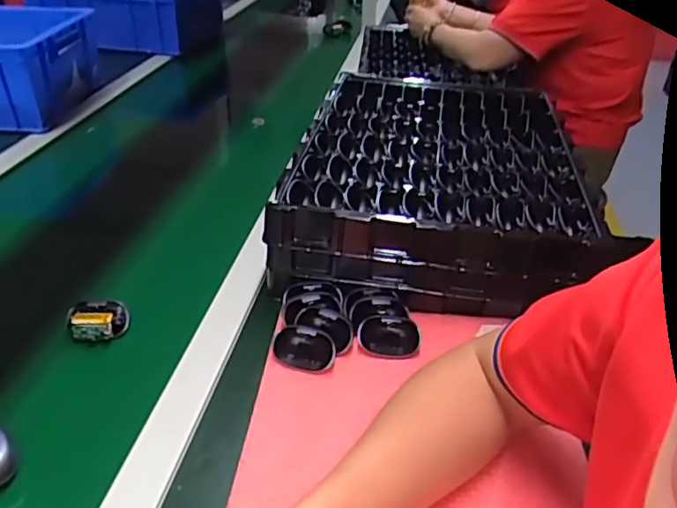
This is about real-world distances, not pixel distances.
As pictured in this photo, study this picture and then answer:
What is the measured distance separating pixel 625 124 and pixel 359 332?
1050mm

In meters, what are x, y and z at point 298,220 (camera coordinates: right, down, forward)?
(-0.040, -0.034, 0.603)

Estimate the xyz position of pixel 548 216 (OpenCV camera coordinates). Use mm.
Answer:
(221, -39, 632)

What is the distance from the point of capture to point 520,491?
455 millimetres

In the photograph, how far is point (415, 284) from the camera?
2.003 feet

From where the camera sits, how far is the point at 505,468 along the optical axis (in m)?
0.467

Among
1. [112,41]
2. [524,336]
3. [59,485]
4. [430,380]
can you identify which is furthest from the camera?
[112,41]

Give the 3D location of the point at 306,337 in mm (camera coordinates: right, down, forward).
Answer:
(-30, 77, 558)

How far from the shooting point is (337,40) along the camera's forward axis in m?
2.038

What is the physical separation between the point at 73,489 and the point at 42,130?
0.730 meters

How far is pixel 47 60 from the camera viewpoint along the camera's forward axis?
1.061m

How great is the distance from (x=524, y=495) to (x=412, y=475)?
109mm

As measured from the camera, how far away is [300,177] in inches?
26.89

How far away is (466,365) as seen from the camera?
45.3 cm

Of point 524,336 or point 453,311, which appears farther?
point 453,311

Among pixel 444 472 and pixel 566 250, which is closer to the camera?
pixel 444 472

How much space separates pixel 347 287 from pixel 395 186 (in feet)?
0.471

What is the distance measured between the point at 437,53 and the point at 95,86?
73.9 cm

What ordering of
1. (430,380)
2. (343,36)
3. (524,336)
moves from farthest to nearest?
(343,36), (430,380), (524,336)

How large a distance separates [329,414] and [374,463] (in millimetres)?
110

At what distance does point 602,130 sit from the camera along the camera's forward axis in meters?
1.317

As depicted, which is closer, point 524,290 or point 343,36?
point 524,290

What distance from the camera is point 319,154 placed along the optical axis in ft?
2.437
